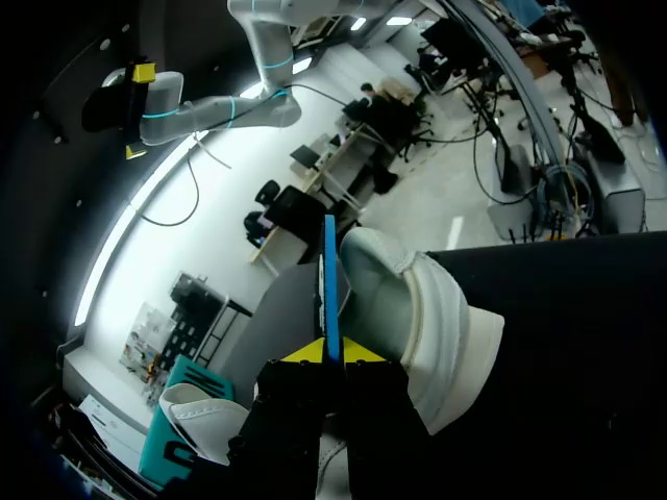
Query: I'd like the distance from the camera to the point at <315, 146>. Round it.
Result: From where the picture was taken, the point at <315, 146> is about 337 centimeters away.
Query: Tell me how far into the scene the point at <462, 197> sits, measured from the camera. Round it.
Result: The distance between the lens and the point at <462, 197> is 140 centimeters.
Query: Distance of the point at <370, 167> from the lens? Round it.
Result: The camera's distance to the point at <370, 167> comes out to 370 centimeters.
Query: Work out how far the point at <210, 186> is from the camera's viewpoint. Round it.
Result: The picture puts the point at <210, 186> at a depth of 268 centimeters.
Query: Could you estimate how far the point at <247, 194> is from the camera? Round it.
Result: In camera coordinates, the point at <247, 194> has a depth of 292 centimeters.
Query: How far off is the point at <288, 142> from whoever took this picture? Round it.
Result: The estimated depth of the point at <288, 142> from the camera is 325 centimeters.
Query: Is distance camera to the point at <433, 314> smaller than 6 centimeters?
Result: no
